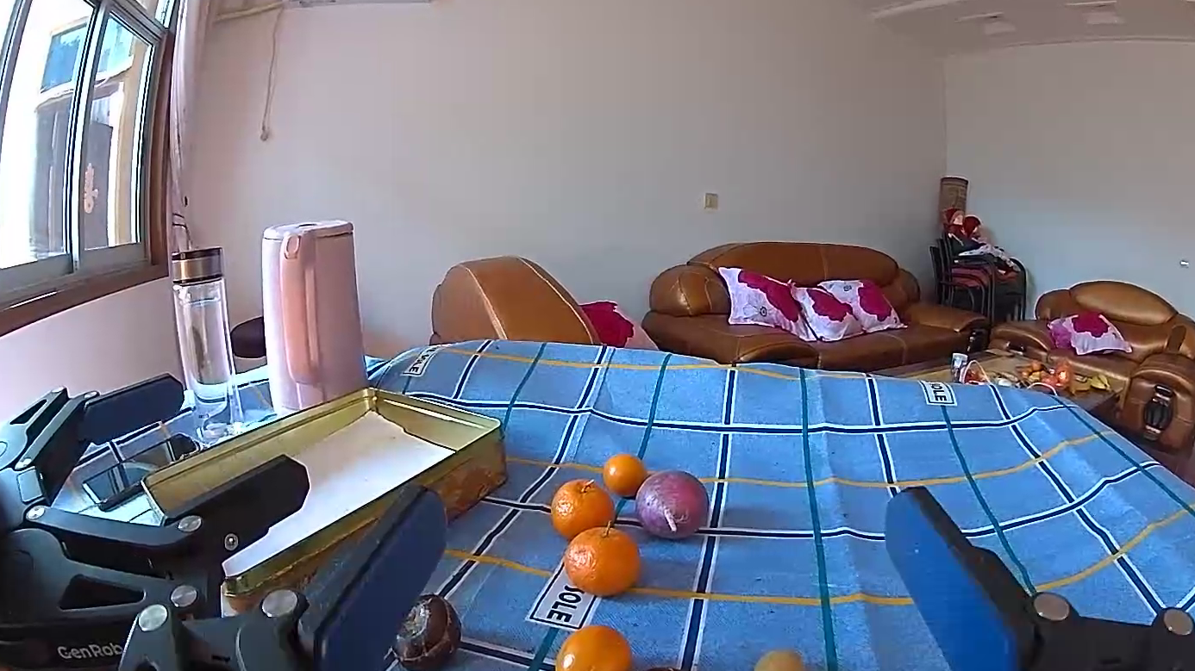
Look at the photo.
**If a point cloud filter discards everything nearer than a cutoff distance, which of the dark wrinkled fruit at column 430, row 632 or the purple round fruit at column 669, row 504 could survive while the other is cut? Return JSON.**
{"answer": "the purple round fruit"}

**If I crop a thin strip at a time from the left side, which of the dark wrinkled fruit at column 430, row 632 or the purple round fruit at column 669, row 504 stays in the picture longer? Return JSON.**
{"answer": "the purple round fruit"}

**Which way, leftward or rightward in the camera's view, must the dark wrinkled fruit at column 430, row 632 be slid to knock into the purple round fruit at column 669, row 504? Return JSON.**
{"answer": "rightward"}

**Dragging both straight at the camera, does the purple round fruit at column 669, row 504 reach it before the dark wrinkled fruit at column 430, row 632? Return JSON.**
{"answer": "no"}

